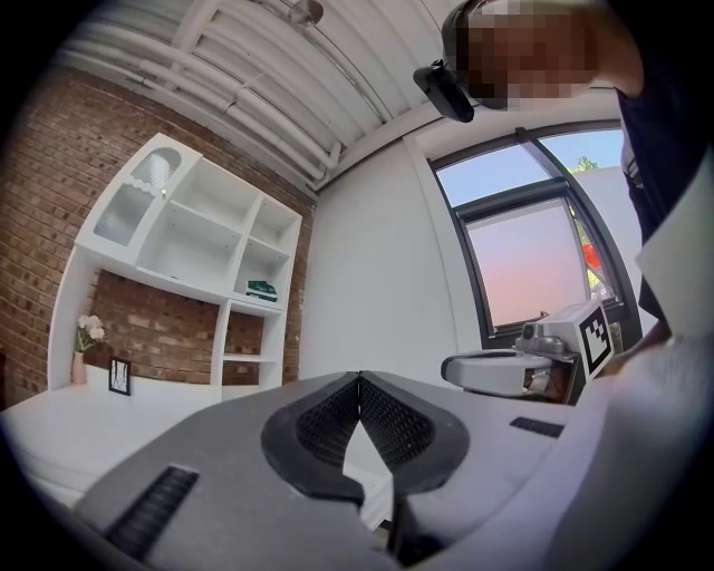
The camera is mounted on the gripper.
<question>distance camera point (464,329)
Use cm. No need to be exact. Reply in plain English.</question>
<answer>From the lens, point (464,329) is about 62 centimeters away.</answer>
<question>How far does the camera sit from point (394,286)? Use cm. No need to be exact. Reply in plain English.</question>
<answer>From the lens, point (394,286) is about 90 centimeters away.</answer>
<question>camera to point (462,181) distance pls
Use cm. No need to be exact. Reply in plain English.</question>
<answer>Point (462,181) lies at roughly 110 centimeters from the camera.</answer>
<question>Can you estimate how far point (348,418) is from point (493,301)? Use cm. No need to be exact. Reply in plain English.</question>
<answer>Measured point to point, point (493,301) and point (348,418) are 105 centimeters apart.</answer>
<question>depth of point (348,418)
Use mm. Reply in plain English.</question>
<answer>Point (348,418) has a depth from the camera of 86 millimeters.</answer>
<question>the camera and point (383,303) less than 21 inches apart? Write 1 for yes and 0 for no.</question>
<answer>0</answer>
